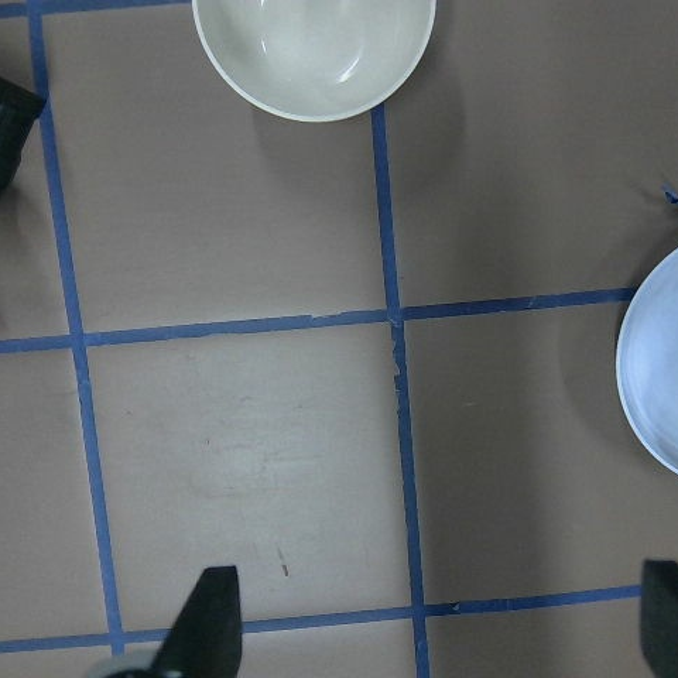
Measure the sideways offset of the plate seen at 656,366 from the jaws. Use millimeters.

Right 193 mm.

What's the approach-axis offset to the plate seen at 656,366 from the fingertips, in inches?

13.7 in.

